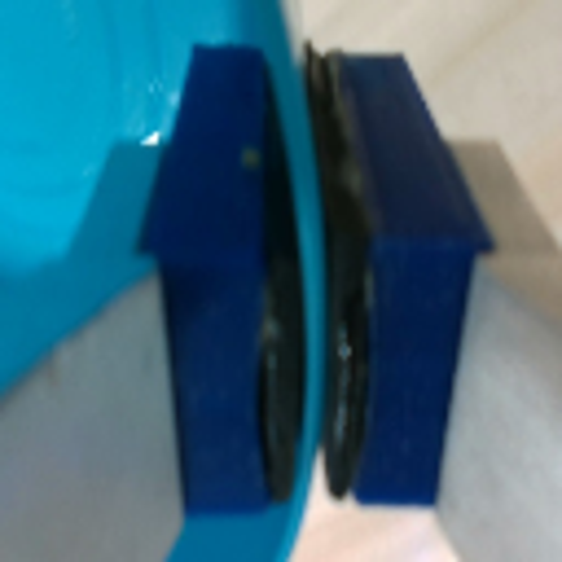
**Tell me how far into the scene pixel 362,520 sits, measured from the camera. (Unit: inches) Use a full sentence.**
The camera's distance to pixel 362,520 comes out to 11.1 inches.

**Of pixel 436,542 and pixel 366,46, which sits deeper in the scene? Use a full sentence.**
Measured from the camera, the farther of pixel 436,542 and pixel 366,46 is pixel 436,542.

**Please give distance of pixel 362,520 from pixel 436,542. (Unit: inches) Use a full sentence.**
In the real scene, pixel 362,520 and pixel 436,542 are separated by 1.9 inches, point to point.

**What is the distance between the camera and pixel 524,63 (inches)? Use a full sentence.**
From where the picture was taken, pixel 524,63 is about 6.7 inches away.

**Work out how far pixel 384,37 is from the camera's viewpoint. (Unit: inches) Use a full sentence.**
Pixel 384,37 appears at a camera distance of 6.4 inches.

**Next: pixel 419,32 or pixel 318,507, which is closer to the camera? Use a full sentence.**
When pixel 419,32 and pixel 318,507 are compared by distance to the camera, the closer is pixel 419,32.

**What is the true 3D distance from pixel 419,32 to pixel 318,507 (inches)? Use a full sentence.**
Going straight from pixel 419,32 to pixel 318,507 covers 7.1 inches.

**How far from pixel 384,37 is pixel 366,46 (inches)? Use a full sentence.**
A straight line from pixel 366,46 to pixel 384,37 would be 0.2 inches long.

